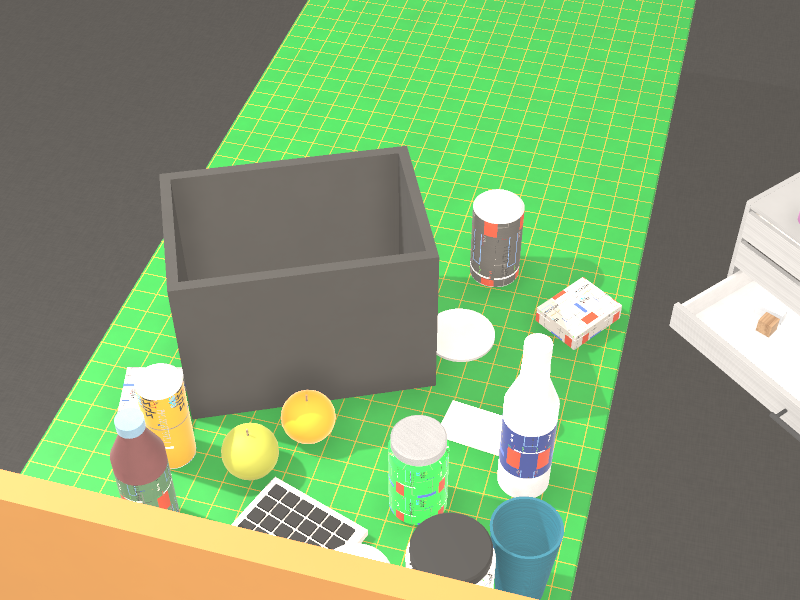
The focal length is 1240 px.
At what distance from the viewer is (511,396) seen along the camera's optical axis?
131.9 centimetres

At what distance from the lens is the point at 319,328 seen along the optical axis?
4.664ft

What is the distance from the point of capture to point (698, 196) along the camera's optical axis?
3.125m

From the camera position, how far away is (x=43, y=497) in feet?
2.424

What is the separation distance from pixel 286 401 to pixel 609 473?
123.4 centimetres

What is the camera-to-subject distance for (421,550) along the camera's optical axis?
1.195 meters

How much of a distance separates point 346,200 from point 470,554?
0.525m

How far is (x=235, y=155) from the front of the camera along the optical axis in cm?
184.6

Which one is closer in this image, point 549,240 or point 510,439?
point 510,439

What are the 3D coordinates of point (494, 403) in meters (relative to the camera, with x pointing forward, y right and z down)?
(1.512, 0.115, 0.126)

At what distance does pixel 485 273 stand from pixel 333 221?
0.716 feet

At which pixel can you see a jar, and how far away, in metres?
(418, 469), 1.312 metres

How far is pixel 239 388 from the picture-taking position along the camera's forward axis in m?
1.471

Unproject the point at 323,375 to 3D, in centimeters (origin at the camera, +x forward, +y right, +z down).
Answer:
(148.1, -9.2, 9.0)

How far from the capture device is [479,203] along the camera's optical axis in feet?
5.199

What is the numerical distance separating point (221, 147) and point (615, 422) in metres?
1.158

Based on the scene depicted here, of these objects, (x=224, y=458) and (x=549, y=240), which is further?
(x=549, y=240)

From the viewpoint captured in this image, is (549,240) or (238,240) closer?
(238,240)
